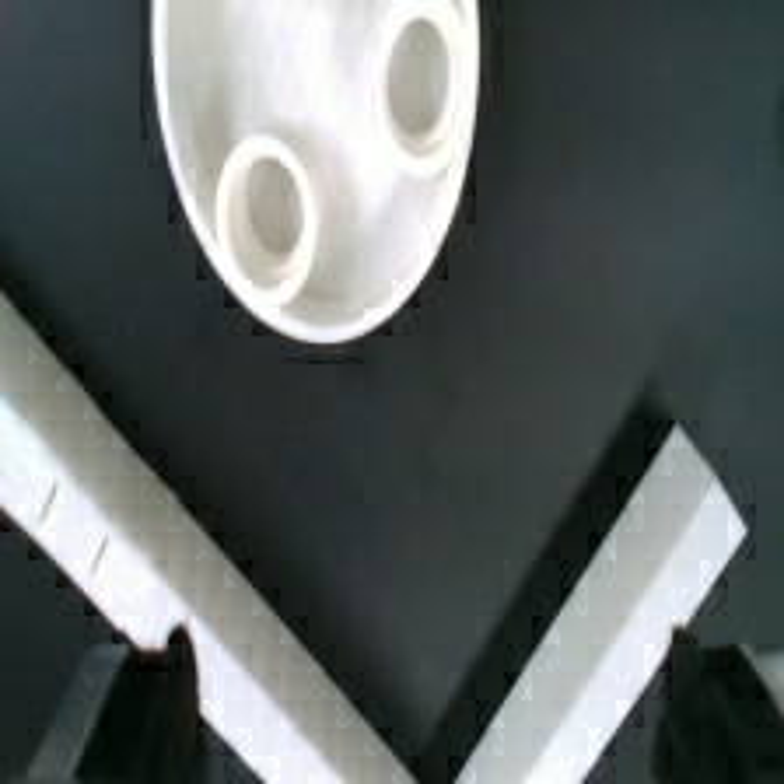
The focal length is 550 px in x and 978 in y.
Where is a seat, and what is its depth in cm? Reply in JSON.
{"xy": [253, 78], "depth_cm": 19.7}
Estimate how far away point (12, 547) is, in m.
0.233
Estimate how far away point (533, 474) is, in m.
0.242
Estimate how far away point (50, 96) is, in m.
0.198
